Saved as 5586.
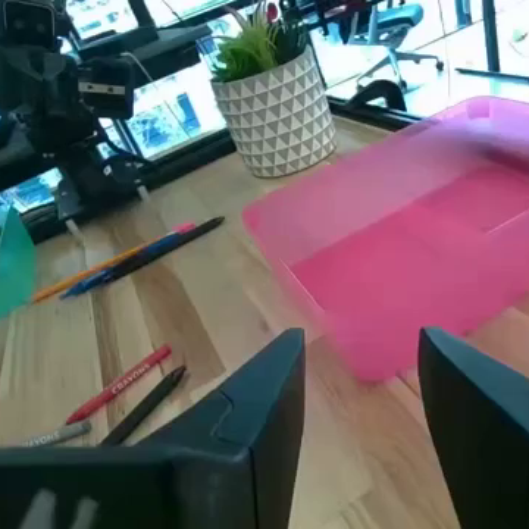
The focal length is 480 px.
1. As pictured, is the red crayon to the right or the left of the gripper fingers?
Left.
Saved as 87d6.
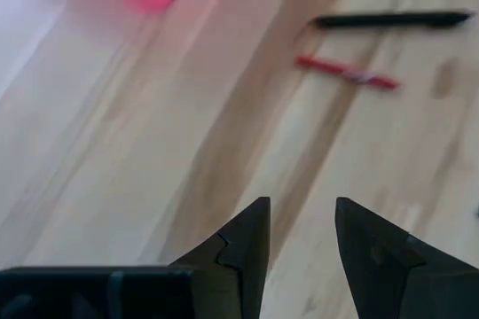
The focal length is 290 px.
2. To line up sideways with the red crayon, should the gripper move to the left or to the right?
Right.
